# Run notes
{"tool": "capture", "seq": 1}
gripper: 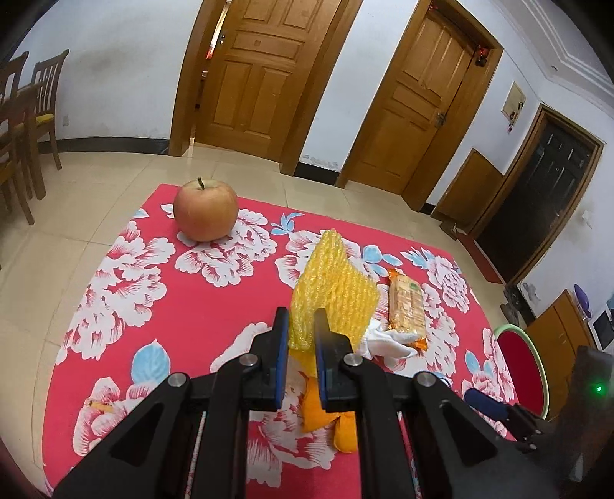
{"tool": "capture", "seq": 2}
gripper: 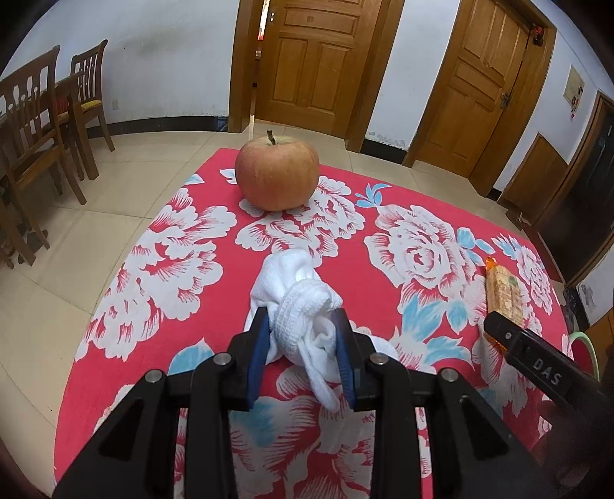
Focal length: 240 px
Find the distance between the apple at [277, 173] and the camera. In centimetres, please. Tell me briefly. Roughly 16.5 centimetres.
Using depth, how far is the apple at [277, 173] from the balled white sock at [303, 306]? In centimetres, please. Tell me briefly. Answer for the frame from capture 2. approx 10.2 centimetres
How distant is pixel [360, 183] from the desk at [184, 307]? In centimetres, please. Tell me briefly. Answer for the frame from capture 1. The distance is about 219.0 centimetres.
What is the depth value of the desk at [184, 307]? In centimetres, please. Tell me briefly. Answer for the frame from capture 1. The desk at [184, 307] sits about 18.0 centimetres away.
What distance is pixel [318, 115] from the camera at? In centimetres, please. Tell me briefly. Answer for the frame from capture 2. It's 161.7 centimetres away.
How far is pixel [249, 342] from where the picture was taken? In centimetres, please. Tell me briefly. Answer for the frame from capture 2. Looks like 8.8 centimetres.
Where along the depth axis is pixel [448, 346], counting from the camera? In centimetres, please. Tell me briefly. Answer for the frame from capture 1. Its depth is about 24.1 centimetres.
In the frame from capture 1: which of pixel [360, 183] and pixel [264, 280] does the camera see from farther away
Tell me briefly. The farther one is pixel [360, 183].
